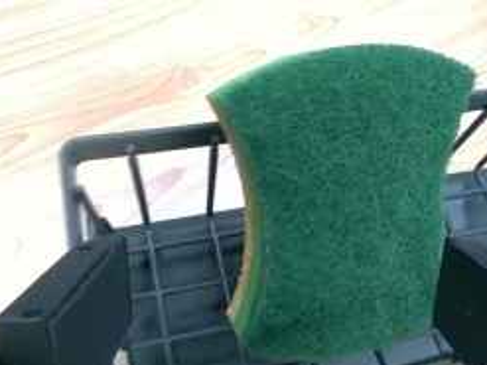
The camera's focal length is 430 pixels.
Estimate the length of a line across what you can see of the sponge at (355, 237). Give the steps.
True size ≈ 9.5 cm
Opposite edges: (338, 49), (366, 349)
Size in the image = √((366 - 338)² + (349 - 49)²) = 301 px
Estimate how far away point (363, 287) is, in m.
0.14
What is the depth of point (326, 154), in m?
0.12
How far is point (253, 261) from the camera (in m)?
0.13
